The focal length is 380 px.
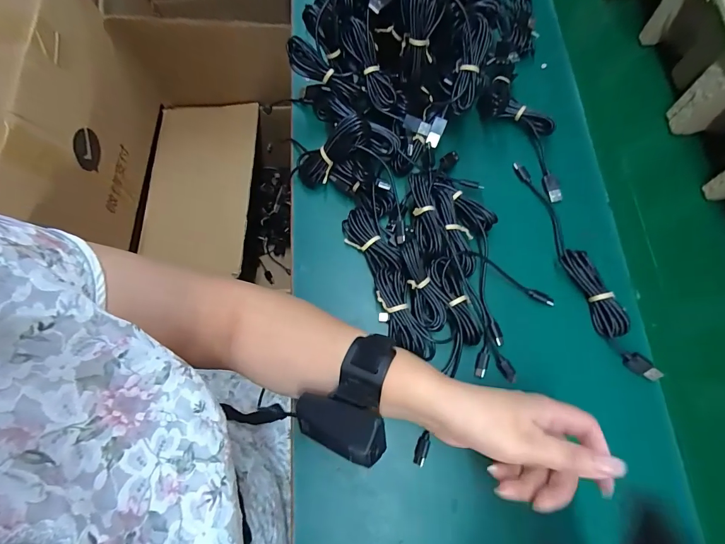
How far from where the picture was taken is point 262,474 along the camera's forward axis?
39.3cm

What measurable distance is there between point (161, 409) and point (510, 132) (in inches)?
16.98

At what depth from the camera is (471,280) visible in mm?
387

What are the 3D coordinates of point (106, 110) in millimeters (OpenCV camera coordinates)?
(-432, -273, 633)

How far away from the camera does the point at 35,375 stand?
0.180m

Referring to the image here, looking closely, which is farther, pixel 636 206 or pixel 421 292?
pixel 636 206

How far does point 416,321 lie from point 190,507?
0.222 meters

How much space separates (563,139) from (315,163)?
0.348m

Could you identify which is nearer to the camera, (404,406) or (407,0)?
(404,406)

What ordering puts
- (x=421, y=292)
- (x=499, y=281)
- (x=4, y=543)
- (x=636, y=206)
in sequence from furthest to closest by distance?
(x=636, y=206), (x=499, y=281), (x=421, y=292), (x=4, y=543)

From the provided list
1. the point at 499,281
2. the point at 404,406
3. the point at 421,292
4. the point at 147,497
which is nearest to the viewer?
the point at 147,497

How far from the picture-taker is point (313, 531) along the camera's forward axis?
31.9cm

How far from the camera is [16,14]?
1.462ft

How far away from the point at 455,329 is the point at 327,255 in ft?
0.583

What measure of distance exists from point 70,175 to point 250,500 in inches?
18.37

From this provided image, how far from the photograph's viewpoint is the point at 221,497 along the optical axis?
23.3cm

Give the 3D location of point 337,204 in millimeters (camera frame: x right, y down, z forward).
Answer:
(-28, -75, 420)

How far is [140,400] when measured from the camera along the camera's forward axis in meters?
0.217

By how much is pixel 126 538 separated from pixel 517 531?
296 mm

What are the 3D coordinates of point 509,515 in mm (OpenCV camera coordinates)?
(127, 210, 324)

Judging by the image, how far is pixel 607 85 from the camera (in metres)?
0.556

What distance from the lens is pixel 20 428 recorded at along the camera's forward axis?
165mm

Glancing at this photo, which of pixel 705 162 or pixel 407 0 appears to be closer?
pixel 407 0
